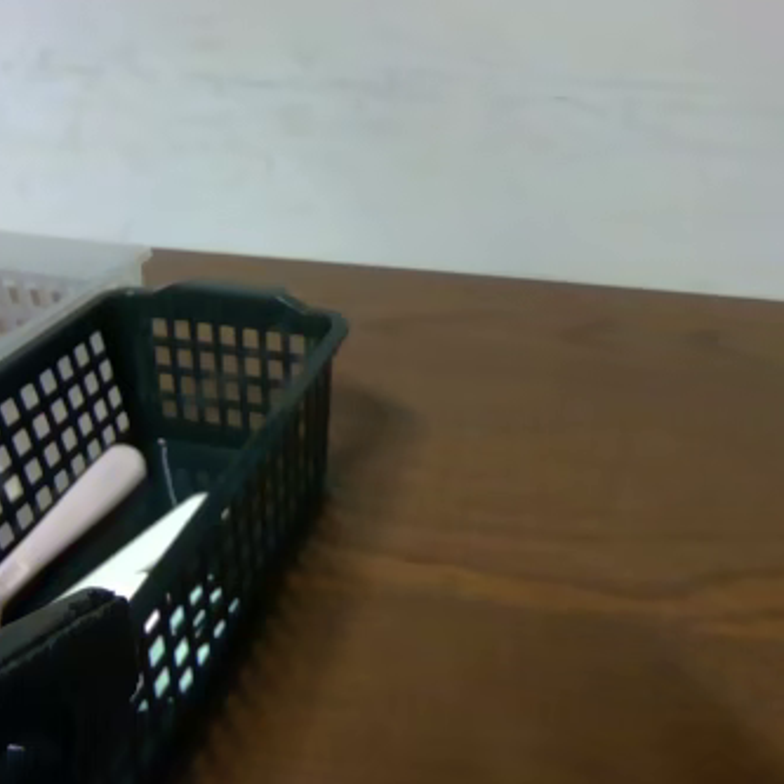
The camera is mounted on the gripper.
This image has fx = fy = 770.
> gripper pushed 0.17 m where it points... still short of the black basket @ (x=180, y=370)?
yes
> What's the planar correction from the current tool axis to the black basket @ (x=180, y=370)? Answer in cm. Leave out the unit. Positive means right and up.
(-15.5, -8.3)
